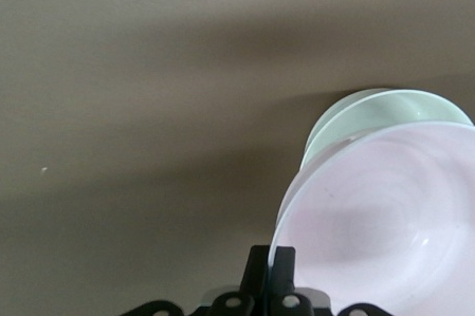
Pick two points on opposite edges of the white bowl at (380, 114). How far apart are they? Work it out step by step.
True size: about 9.7 cm
Edge pixels: (308, 135), (447, 100)
Size in the image = sqrt((447 - 308)^2 + (135 - 100)^2) = 143 px
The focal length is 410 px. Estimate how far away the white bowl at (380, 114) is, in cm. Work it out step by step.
Distance from the camera = focal length * true size / size in the image = 410 * 9.7 / 143 = 27.8 cm
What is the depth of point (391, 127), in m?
0.158
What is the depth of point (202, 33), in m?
0.245
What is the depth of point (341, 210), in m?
0.209
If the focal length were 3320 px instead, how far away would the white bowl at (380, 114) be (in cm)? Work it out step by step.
Distance from the camera = focal length * true size / size in the image = 3320 * 9.7 / 143 = 225.2 cm
